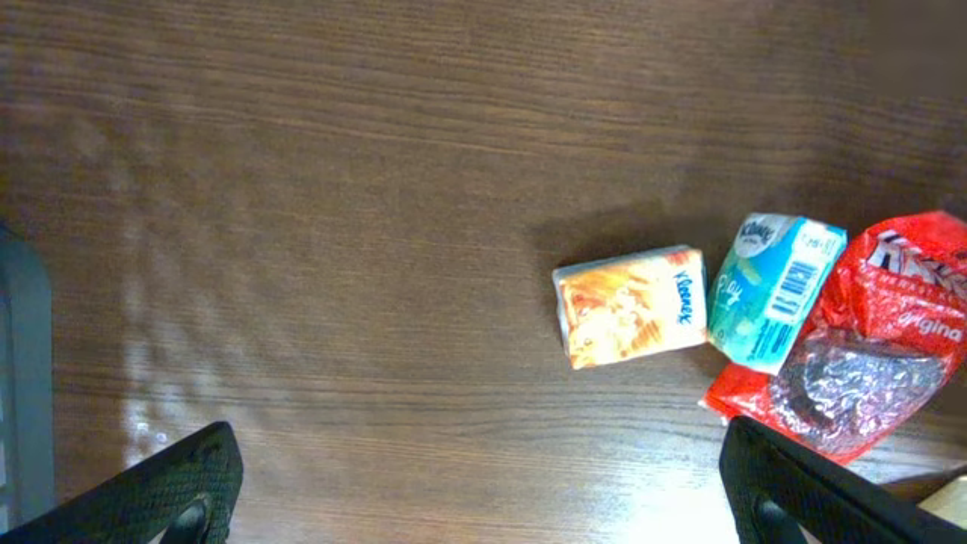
What depth would a depth sensor at the camera report for the red snack bag @ (878, 354)? Roughly is fine. Spell it out. Answer: Two hundred fifty-two millimetres
What side-to-side motion aligns the claw with the red snack bag @ (878, 354)? Roughly is fine. Spell it out. Answer: Right by two hundred five millimetres
